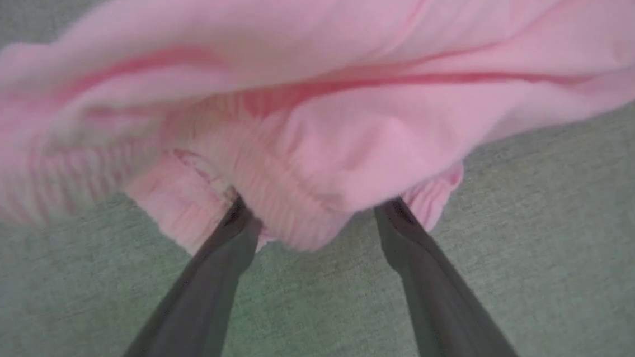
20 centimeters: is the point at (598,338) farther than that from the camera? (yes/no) No
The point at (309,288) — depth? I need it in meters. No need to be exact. 0.11 meters
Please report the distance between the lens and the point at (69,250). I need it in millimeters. 100 millimeters
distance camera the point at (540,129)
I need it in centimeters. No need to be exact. 11 centimeters
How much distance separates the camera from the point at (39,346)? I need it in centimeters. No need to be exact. 10 centimeters
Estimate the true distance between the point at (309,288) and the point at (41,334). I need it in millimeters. 106 millimeters
